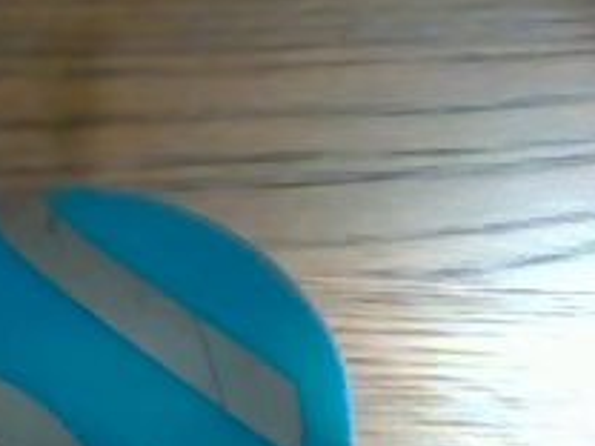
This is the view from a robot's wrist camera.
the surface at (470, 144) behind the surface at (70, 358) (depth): 7.1 cm
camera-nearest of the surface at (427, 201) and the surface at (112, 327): the surface at (112, 327)
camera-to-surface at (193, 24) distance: 12.2 cm
